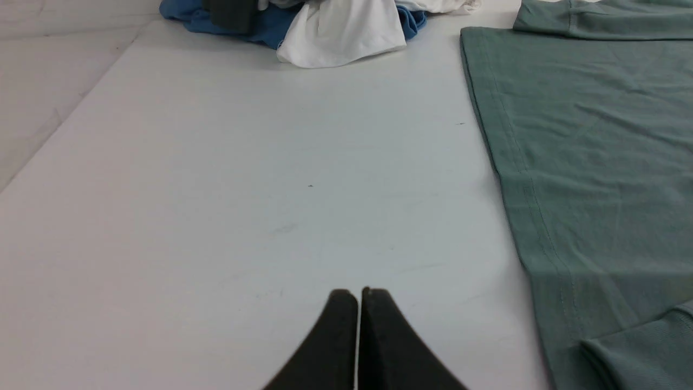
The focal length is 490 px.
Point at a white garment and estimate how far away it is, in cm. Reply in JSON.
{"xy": [342, 30], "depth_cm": 54.5}
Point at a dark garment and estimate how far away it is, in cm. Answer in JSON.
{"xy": [583, 102], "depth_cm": 42.1}
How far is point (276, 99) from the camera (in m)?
0.494
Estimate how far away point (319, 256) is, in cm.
31.6
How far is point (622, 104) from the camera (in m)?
0.411
